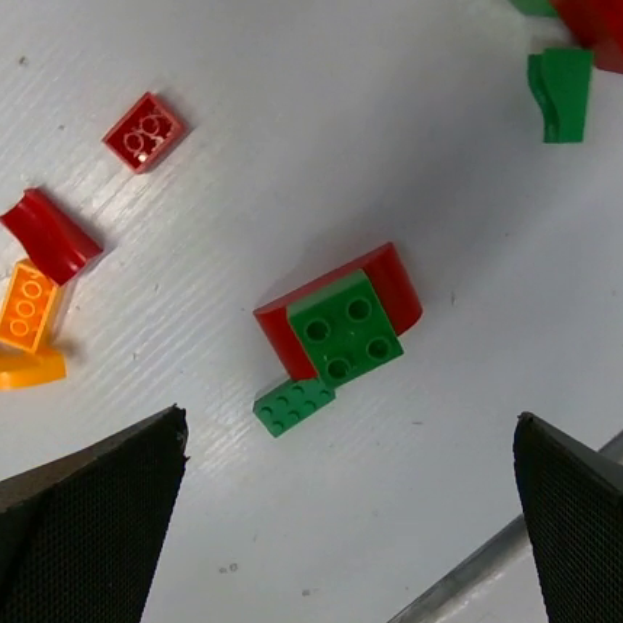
Is there more horizontal room between the orange plate at (26, 302) and the right edge of the photo than between it and the left edge?
Answer: Yes
Which piece, right or left, would the small red brick at (145, 132) land in if the picture were sliced top to bottom at a point between the small red brick at (145, 132) and the green square brick at (346, 330)?
Answer: Left
Suppose a hand passes sideways just in front of the lens, blocking the green square brick at (346, 330) later than the small red brick at (145, 132). From which side, right or left, did it enter?
Answer: Left
Which side of the image centre has room free of the orange plate at (26, 302), left or right?
Answer: Right
